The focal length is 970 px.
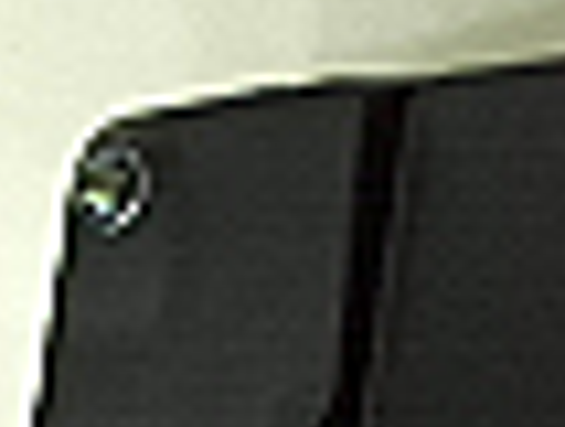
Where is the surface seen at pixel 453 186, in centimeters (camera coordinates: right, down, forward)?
(9.9, -1.5, 55.1)

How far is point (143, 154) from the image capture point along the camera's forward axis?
62.9cm

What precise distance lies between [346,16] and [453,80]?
33.3 cm

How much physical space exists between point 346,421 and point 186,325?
0.123 m

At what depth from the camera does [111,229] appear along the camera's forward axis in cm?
64.0

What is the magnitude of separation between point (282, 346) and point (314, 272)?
0.045m

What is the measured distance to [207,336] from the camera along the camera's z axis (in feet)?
1.893

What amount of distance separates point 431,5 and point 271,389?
1.430 feet

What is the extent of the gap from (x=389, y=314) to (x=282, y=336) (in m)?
0.061

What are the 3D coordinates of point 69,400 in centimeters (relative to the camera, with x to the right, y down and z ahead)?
(-13.1, 11.8, 63.4)

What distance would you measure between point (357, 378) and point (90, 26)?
66.9 centimetres

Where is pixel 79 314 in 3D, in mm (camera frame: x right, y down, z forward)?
(-126, 65, 644)

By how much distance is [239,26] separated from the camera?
0.959 meters

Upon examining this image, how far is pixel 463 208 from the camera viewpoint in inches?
21.33

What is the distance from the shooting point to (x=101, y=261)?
641mm

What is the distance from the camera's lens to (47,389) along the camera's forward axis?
2.125ft

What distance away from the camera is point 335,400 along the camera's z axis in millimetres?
516

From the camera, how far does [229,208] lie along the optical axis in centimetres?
59.1
